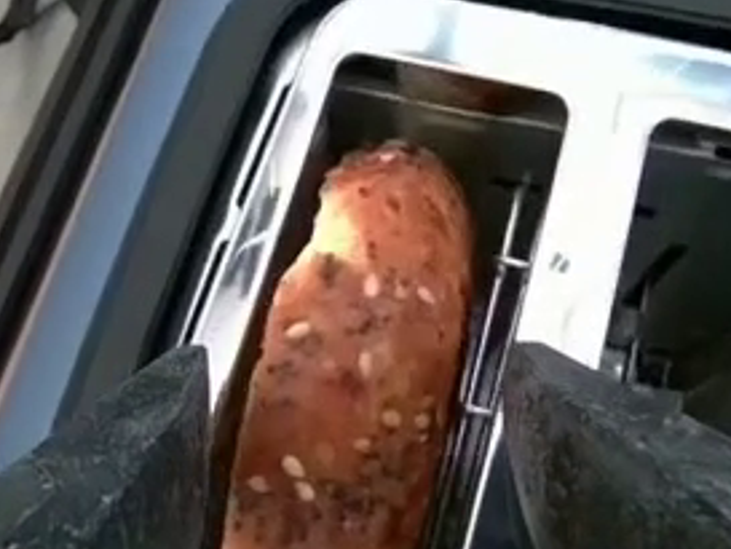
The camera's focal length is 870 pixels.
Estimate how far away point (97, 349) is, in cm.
12.0
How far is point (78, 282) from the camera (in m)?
0.32
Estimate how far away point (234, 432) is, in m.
0.11
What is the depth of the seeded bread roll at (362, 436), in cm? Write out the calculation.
Physical size ≈ 2.5 cm
Edge pixels: (245, 409), (441, 455)
Size in pixels = √((441 − 245)² + (455 − 409)²) = 201 px
Distance from the camera = focal length × physical size / size in pixels = 870 × 2.5 / 201 = 10.8 cm
